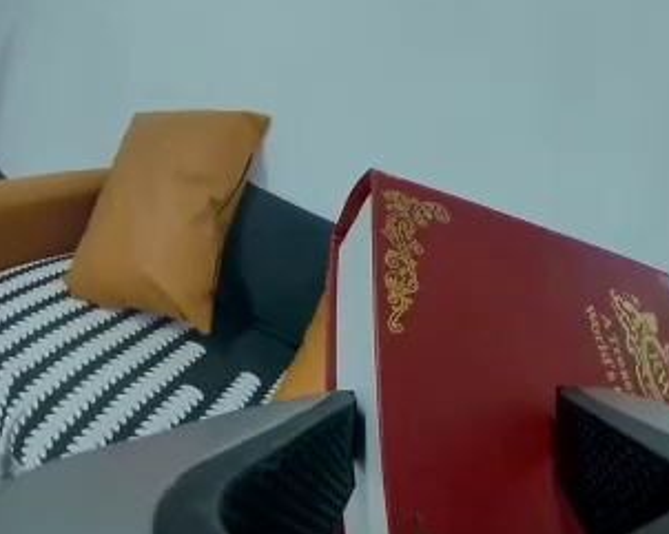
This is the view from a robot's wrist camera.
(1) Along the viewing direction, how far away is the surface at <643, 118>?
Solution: 19.0 inches.
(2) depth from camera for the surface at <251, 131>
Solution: 32.3 inches.
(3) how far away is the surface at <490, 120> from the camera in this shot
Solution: 25.0 inches.
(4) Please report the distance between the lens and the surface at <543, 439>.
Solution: 3.8 inches.
